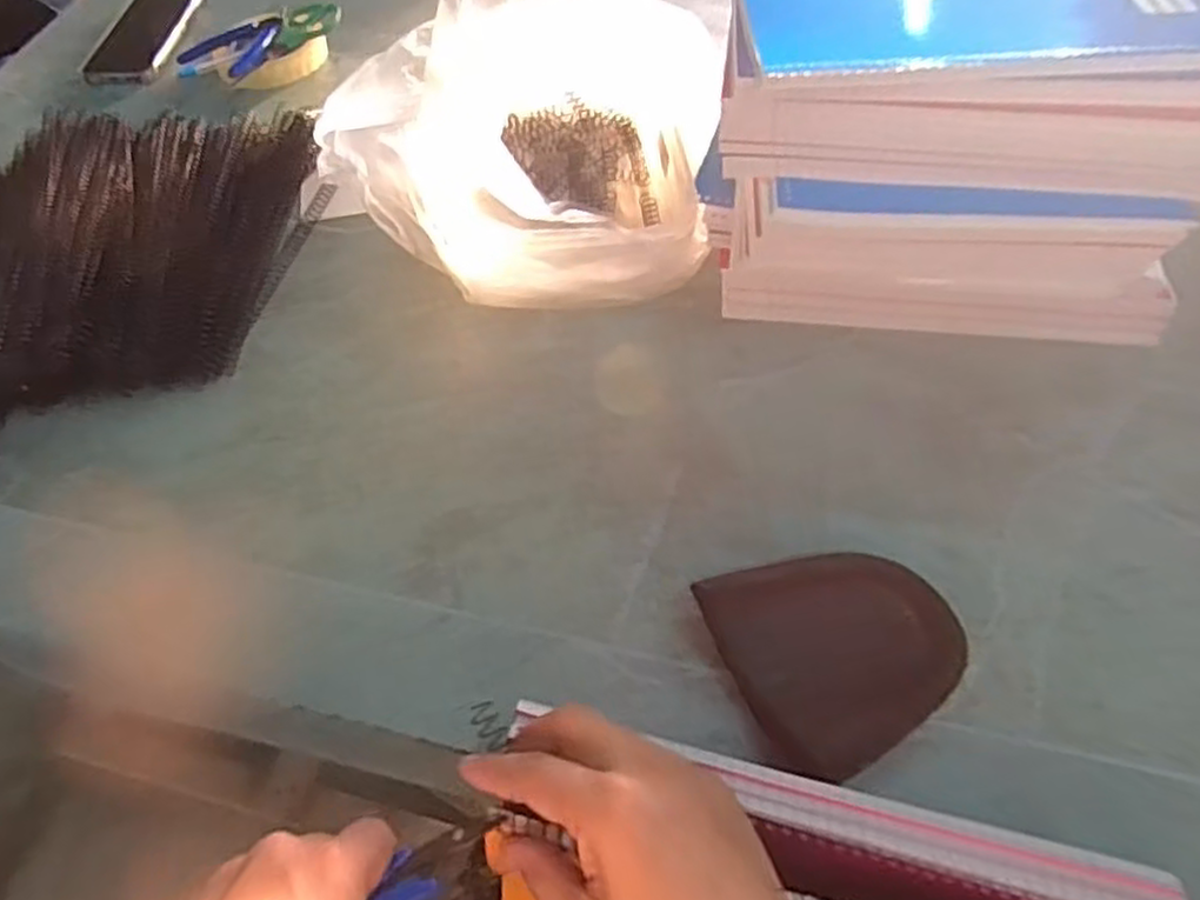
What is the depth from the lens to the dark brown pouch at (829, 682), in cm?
38.7
